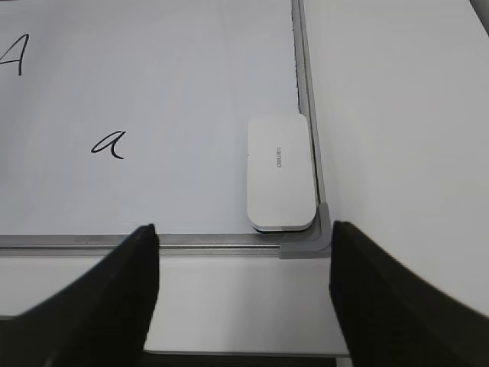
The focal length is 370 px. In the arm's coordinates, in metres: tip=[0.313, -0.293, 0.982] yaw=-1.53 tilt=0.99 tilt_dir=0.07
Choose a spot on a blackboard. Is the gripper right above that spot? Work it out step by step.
Blackboard: pixel (184, 76)
Spot straight below the gripper: (251, 341)
Error right in the picture ≈ -0.075 m
Error up in the picture ≈ 0.314 m
Picture right, in the arm's axes = (cos(yaw), sin(yaw)) = (cos(-1.53), sin(-1.53)) = (0.041, -0.999)
Picture up, in the arm's axes = (-sin(yaw), cos(yaw)) = (0.999, 0.041)
Move = error right × picture right + error up × picture up = -0.075 × (0.041, -0.999) + 0.314 × (0.999, 0.041) = (0.311, 0.088) m
Goal = tip + move = (0.313, -0.293) + (0.311, 0.088) = (0.624, -0.205) m
Distance to move = √(0.311² + 0.088²) = 0.323 m
Lined up (within 0.02 m)? 0.323 ≥ 0.02, so no
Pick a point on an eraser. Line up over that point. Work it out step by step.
Eraser: pixel (280, 173)
Spot straight below the gripper: (251, 341)
Error right in the picture ≈ 0.033 m
Error up in the picture ≈ 0.136 m
Picture right, in the arm's axes = (cos(yaw), sin(yaw)) = (cos(-1.53), sin(-1.53)) = (0.041, -0.999)
Picture up, in the arm's axes = (-sin(yaw), cos(yaw)) = (0.999, 0.041)
Move = error right × picture right + error up × picture up = 0.033 × (0.041, -0.999) + 0.136 × (0.999, 0.041) = (0.137, -0.027) m
Goal = tip + move = (0.313, -0.293) + (0.137, -0.027) = (0.450, -0.320) m
Distance to move = √(0.137² + (-0.027)²) = 0.140 m
Lined up before moving (within 0.02 m)? 0.140 ≥ 0.02, so no
